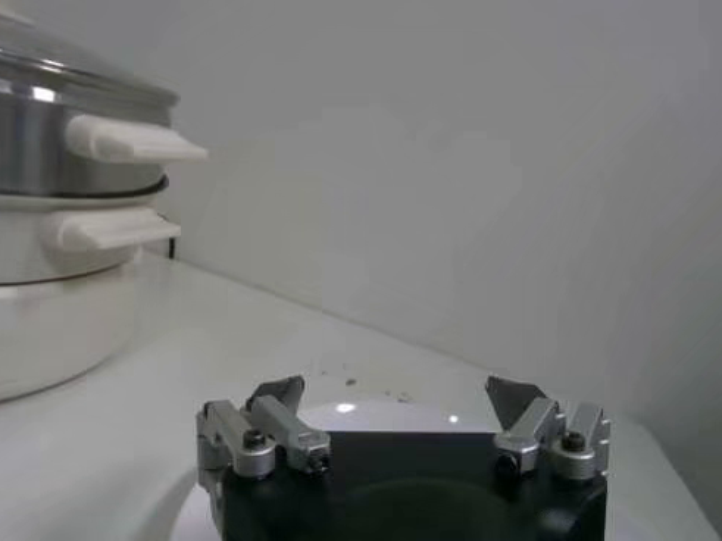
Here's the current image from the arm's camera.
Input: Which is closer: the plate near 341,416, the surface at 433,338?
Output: Should be the plate near 341,416.
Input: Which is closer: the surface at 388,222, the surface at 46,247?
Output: Should be the surface at 46,247.
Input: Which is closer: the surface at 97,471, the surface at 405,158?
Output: Should be the surface at 97,471.
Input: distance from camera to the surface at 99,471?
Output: I'd estimate 0.300 m.
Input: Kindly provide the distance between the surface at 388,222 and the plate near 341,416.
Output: Around 0.286 m, point to point.
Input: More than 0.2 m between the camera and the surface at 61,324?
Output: Yes.
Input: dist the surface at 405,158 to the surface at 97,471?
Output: approx 0.430 m
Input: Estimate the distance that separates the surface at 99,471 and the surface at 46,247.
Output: It's about 0.142 m.
